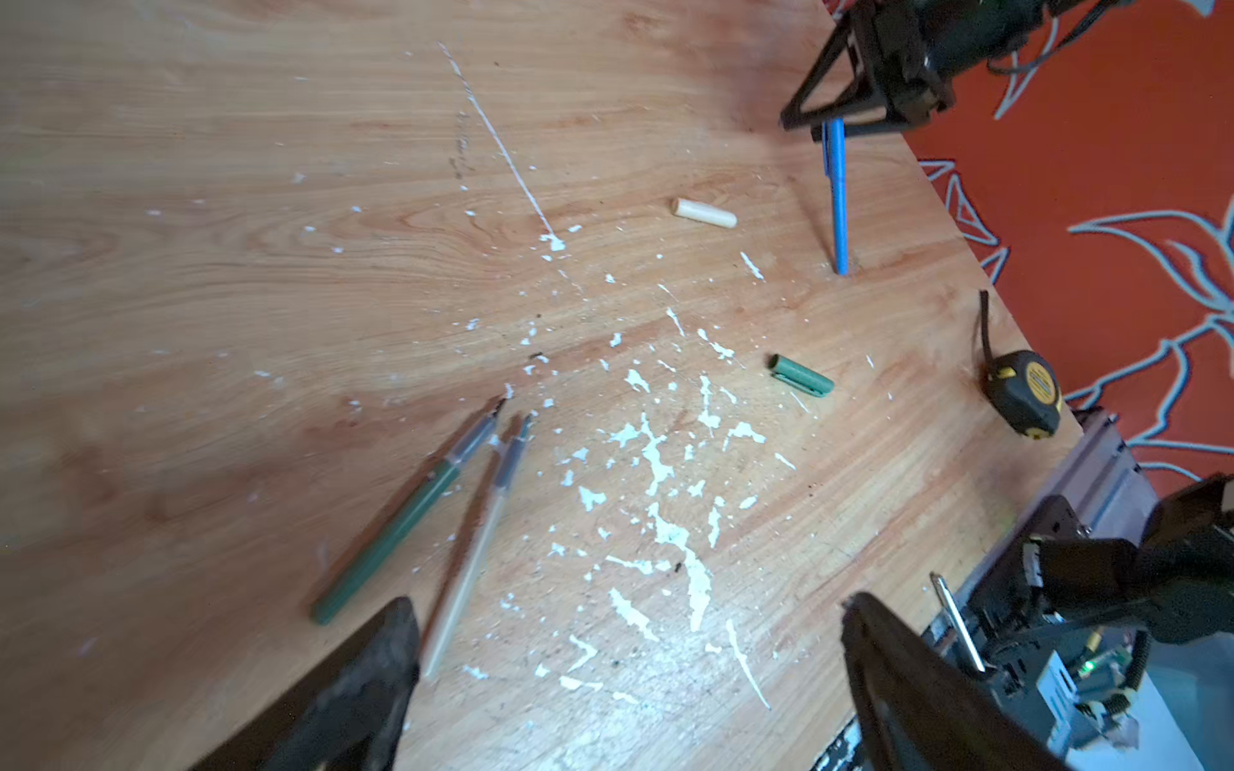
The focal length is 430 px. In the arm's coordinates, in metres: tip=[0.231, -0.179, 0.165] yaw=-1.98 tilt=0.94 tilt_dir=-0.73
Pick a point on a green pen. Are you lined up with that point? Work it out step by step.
Green pen: at (409, 514)
Where the gripper would land, going straight down: (507, 594)
Offset right in the picture ≈ -0.052 m
Offset up in the picture ≈ 0.034 m
Picture right, in the arm's axes = (cos(yaw), sin(yaw)) = (cos(-1.98), sin(-1.98)) = (-0.398, -0.917)
Picture up, in the arm's axes = (-sin(yaw), cos(yaw)) = (0.917, -0.398)
Move = offset right * picture right + offset up * picture up = -0.052 * (-0.398, -0.917) + 0.034 * (0.917, -0.398) = (0.052, 0.034) m
Goal = tip + move = (0.231, -0.179) + (0.052, 0.034) = (0.283, -0.145) m
Distance to move = sqrt(0.052^2 + 0.034^2) = 0.062 m
Lined up (within 0.02 m)? 0.062 >= 0.02, so no
